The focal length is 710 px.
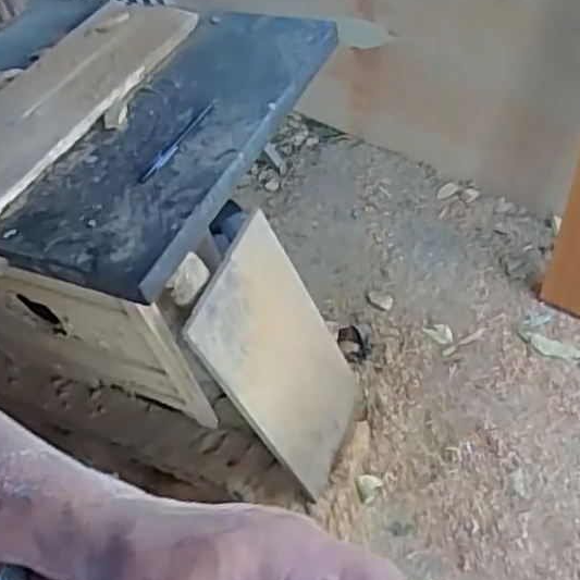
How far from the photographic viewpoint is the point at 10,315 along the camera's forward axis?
148.4cm

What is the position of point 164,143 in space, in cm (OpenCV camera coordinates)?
(-15.4, -18.3, 87.7)

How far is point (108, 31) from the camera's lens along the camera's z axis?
42.41 inches

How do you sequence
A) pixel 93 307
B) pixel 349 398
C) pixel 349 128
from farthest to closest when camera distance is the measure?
pixel 349 128 > pixel 349 398 > pixel 93 307

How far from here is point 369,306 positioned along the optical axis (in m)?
1.75

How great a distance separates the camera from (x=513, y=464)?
1438mm

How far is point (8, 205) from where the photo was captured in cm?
84.9

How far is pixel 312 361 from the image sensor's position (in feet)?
4.40

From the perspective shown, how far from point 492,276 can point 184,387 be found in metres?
0.84

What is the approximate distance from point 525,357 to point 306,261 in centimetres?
64.4

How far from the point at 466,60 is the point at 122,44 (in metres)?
1.16

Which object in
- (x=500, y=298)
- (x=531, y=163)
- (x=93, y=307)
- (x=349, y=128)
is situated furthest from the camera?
(x=349, y=128)

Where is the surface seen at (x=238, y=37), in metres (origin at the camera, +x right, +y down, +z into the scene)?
(-0.075, -0.371, 1.013)

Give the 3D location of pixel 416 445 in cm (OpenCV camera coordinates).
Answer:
(26.6, 32.1, 150.4)

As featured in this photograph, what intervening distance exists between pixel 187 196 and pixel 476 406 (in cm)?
96.5

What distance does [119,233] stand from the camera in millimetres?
781

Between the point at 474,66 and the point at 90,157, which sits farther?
the point at 474,66

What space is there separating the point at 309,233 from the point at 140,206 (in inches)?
47.65

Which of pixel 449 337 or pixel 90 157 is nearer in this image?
pixel 90 157

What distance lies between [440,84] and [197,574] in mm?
1896

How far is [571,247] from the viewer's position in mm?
1632

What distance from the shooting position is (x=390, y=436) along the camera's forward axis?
1.52 metres

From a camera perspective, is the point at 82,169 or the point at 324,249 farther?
the point at 324,249
